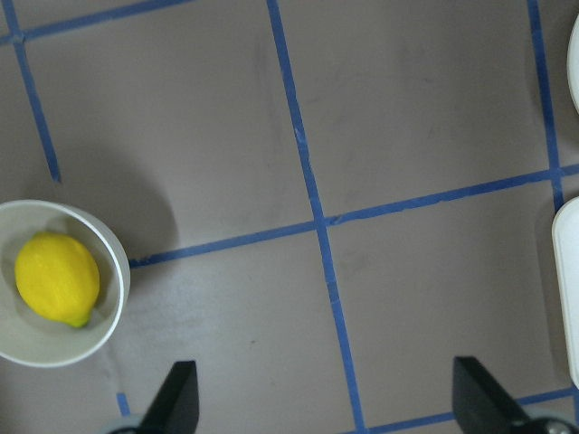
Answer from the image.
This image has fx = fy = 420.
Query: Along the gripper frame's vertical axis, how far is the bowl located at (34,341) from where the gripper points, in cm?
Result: down by 8.4 centimetres
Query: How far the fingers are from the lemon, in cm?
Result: about 30.7 centimetres
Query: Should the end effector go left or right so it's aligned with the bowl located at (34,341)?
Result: left
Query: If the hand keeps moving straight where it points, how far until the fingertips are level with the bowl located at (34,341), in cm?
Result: about 22.3 centimetres
